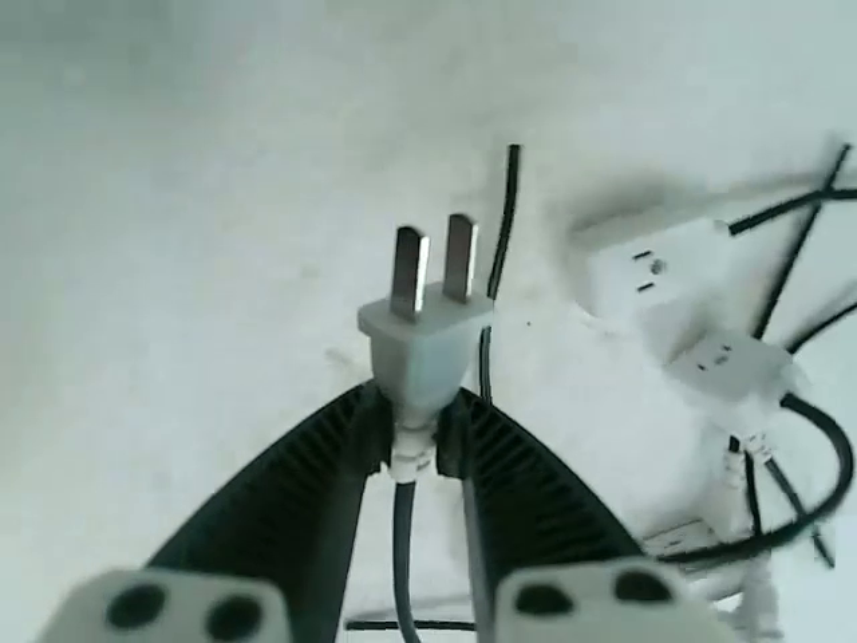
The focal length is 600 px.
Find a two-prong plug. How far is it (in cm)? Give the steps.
Pixel: (423, 328)
Edge pixels: (358, 316), (468, 364)
Size in the image = sqrt((468 - 358)^2 + (364 - 316)^2) = 120 px
Actual size ≈ 2.5 cm
Depth = focal length * actual size / size in the image = 600 * 2.5 / 120 = 12.5 cm
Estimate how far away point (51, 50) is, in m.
0.159
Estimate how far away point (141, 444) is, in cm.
20.4
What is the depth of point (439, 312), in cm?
12.0
